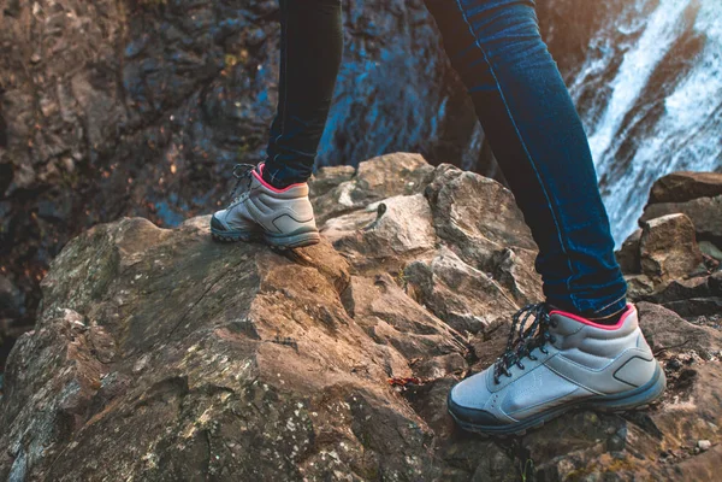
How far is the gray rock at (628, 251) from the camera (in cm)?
496.1
